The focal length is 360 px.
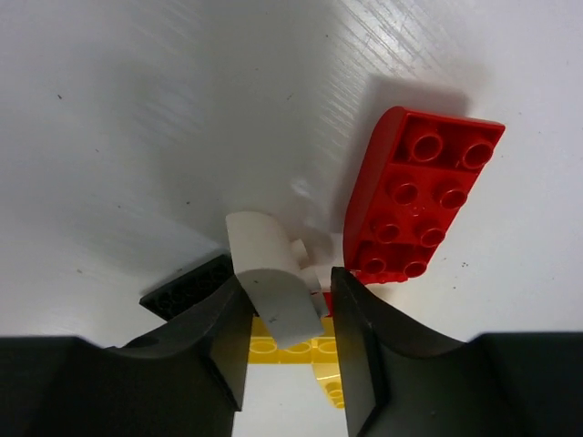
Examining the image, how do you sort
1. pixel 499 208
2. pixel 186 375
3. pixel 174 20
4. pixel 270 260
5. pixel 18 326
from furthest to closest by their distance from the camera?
pixel 18 326
pixel 499 208
pixel 270 260
pixel 174 20
pixel 186 375

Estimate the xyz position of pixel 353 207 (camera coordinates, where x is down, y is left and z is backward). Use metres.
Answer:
(-0.006, -0.020, -0.131)

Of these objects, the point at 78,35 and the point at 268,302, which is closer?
the point at 78,35

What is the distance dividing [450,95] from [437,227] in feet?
0.139

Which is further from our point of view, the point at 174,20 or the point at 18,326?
the point at 18,326

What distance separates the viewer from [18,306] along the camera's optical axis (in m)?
0.160

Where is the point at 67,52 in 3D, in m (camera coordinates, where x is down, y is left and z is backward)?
(-0.046, 0.062, -0.096)

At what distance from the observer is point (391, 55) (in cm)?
10.3

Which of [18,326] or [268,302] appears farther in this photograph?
[18,326]

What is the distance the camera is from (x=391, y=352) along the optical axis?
0.063 m

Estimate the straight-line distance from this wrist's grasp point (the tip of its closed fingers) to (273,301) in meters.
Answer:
0.024

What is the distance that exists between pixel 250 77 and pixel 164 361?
0.082 m

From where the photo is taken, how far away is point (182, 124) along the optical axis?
0.366ft

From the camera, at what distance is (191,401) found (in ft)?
0.201

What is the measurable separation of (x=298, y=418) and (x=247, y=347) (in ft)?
0.556

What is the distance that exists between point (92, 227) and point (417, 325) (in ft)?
0.391

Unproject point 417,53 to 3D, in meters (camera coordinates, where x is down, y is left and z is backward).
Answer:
(-0.049, -0.035, -0.103)

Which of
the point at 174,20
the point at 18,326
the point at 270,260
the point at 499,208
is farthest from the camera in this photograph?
the point at 18,326

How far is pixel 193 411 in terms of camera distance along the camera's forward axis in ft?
0.208

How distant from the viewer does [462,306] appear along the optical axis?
186mm

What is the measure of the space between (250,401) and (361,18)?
23.1 centimetres

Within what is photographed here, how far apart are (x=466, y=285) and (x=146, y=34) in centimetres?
16.9

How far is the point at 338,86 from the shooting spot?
0.108 m

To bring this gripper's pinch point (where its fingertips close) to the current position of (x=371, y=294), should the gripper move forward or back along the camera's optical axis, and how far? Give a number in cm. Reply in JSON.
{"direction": "back", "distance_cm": 4.0}

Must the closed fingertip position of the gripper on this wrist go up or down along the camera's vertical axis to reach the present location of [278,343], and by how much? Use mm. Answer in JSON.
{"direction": "down", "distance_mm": 26}

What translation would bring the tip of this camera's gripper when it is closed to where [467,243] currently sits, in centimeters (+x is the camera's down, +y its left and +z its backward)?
(-1.3, -7.7, -0.8)

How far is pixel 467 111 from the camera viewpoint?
11.6cm
